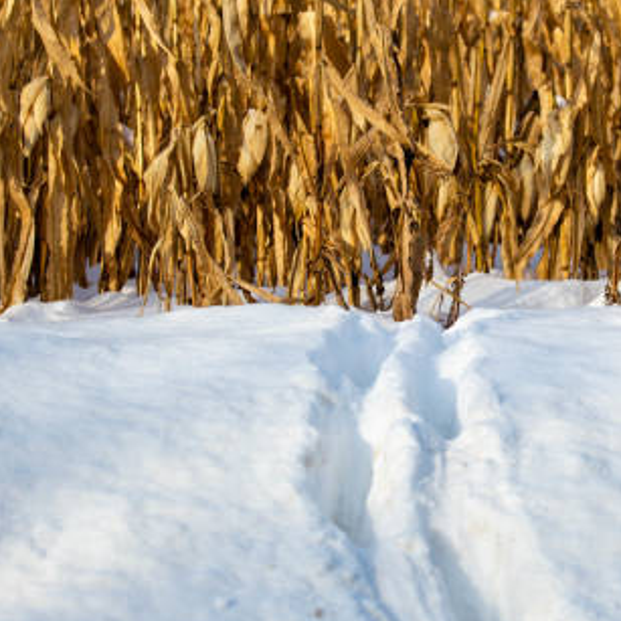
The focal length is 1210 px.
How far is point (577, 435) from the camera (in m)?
2.035
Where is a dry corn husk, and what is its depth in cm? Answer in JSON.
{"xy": [35, 110], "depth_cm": 332.8}
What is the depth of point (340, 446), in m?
2.071
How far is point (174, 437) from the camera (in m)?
2.000
